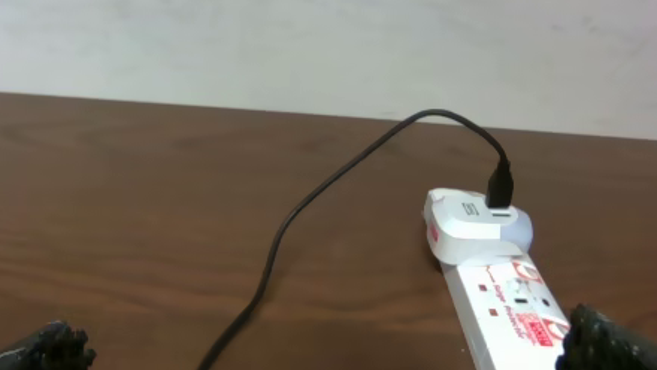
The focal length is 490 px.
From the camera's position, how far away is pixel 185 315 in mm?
312

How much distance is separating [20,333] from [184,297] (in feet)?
0.327

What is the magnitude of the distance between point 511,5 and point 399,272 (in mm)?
366

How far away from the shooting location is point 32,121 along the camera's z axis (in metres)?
0.532

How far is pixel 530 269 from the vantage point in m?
0.338

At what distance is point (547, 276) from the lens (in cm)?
38.0

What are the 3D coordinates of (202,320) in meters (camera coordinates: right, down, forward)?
(-0.082, 0.088, 0.311)

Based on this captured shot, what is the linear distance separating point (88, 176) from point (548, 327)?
39.9cm

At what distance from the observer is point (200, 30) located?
22.17 inches

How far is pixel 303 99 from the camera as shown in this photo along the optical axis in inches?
24.04

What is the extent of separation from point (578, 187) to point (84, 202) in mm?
479

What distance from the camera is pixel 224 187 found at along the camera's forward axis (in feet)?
1.479

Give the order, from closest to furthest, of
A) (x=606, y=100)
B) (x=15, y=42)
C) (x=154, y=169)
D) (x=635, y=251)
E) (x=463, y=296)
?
(x=463, y=296) → (x=635, y=251) → (x=154, y=169) → (x=15, y=42) → (x=606, y=100)

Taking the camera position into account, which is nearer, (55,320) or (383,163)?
(55,320)

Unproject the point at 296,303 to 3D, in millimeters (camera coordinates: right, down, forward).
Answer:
(-22, 81, 330)

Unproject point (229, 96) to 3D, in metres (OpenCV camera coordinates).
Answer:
(-0.125, -0.112, 0.605)

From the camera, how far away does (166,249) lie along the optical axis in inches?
14.39

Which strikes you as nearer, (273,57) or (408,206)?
(408,206)

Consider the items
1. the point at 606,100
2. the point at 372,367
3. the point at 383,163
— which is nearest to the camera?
the point at 372,367

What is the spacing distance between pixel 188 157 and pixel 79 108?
0.608 ft

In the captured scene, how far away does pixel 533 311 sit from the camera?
0.995 feet

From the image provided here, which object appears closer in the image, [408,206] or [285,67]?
[408,206]

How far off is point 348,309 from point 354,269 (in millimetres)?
42
